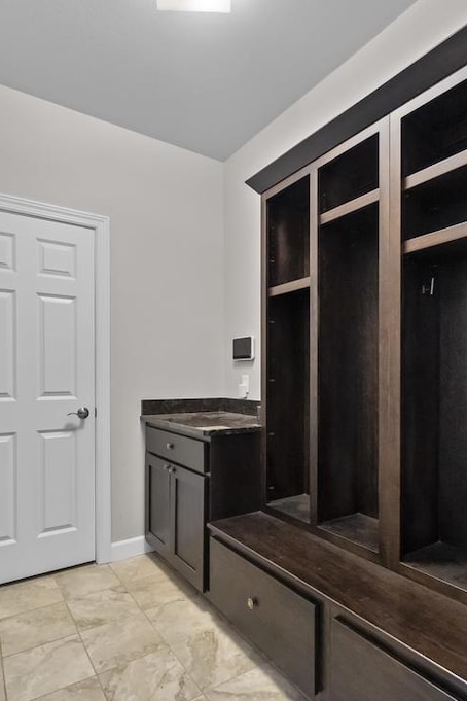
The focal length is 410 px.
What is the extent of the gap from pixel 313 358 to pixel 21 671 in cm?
178

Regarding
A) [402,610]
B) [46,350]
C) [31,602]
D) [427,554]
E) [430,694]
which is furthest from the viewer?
[46,350]

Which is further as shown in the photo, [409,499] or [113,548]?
[113,548]

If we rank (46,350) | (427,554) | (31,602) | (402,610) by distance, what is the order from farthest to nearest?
(46,350), (31,602), (427,554), (402,610)

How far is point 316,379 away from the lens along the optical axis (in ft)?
6.03

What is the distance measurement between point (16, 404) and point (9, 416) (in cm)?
8

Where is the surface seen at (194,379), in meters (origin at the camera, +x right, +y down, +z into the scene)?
(-0.28, 0.22, 2.94)

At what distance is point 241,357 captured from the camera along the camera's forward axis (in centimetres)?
286

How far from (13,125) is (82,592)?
2658 millimetres

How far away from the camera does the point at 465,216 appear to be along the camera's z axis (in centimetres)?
166

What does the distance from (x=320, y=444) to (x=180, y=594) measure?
1.18 m

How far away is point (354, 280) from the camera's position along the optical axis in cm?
205

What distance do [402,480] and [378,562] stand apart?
33cm

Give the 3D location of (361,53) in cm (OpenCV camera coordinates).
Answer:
(64, -148, 222)

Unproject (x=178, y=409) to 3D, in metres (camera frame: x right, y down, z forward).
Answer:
(-0.39, 0.43, 2.83)

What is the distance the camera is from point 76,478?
96.7 inches

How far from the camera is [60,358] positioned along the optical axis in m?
2.46

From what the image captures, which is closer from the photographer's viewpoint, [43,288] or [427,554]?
[427,554]

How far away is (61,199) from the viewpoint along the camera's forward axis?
8.35 feet

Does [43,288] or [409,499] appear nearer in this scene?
[409,499]

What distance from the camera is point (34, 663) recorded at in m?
1.57

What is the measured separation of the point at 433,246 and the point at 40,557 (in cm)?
257

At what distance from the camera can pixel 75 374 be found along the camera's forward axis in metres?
2.50
